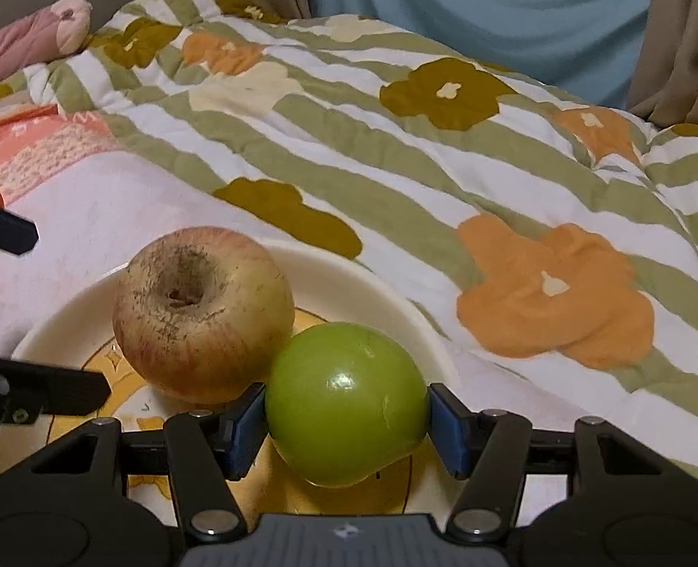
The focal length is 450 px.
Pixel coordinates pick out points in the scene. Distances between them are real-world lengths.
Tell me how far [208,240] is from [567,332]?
41.5cm

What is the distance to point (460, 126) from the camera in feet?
2.295

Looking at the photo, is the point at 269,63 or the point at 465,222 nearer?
the point at 465,222

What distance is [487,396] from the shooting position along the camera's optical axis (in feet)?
0.657

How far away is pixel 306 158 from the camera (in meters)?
0.686

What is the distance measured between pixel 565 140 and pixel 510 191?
0.174 metres

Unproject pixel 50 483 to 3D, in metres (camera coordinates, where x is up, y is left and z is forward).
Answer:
(-0.033, 0.049, 0.057)

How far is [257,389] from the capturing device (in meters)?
0.134

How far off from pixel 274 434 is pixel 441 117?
2.353 feet

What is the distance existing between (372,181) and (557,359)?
34.6 cm

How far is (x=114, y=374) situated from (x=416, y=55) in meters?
0.940

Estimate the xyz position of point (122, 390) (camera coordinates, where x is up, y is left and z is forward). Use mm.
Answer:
(-50, 106, 187)

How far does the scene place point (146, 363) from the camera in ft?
0.486

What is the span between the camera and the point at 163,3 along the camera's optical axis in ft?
3.574

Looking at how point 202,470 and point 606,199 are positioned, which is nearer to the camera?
point 202,470

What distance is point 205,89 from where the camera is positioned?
864 mm

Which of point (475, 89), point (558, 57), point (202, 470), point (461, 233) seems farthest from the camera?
point (558, 57)

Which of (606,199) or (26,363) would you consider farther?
(606,199)

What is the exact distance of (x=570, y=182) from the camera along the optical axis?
23.27 inches

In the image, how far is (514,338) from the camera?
45.4cm

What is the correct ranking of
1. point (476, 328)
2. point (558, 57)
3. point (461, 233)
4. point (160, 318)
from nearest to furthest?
point (160, 318) → point (476, 328) → point (461, 233) → point (558, 57)

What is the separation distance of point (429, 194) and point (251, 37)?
0.845 m

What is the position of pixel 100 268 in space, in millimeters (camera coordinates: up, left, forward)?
(10, 155, 249)
